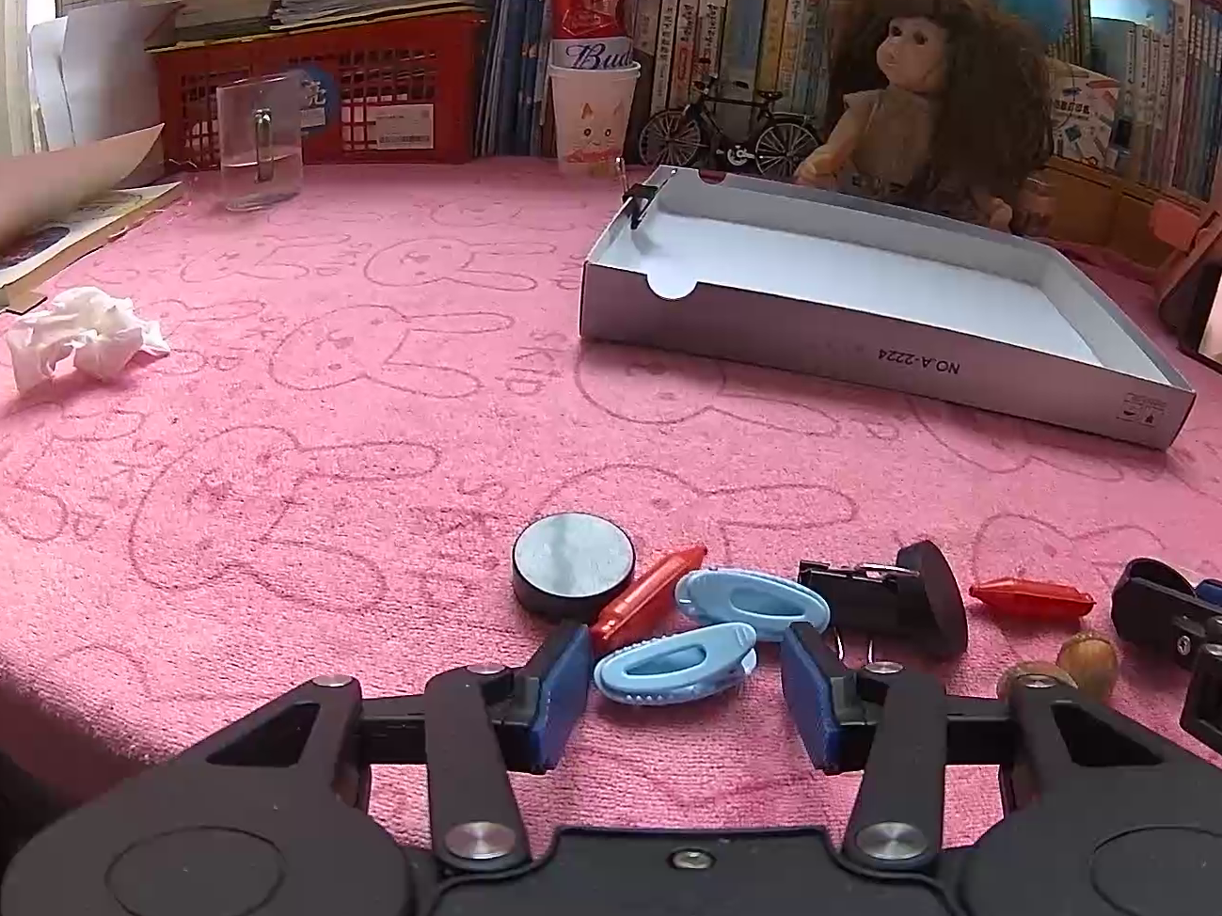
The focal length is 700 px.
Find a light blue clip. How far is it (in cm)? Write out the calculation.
Pixel: (674, 674)
Opposite edges: (669, 636), (686, 702)
Size in pixels = √((686 − 669)² + (702 − 636)²) = 68 px
Actual size ≈ 1.7 cm
Distance from the camera = focal length × actual size / size in pixels = 700 × 1.7 / 68 = 17.5 cm
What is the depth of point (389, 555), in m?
0.189
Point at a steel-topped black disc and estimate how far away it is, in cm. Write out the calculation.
Pixel: (572, 566)
Opposite edges: (512, 563), (633, 572)
Size in pixels = √((633 − 512)² + (572 − 563)²) = 121 px
Actual size ≈ 3.2 cm
Distance from the camera = focal length × actual size / size in pixels = 700 × 3.2 / 121 = 18.5 cm
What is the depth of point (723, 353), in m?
0.300
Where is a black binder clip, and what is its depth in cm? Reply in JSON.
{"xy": [892, 594], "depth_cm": 17.6}
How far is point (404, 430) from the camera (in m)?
0.238
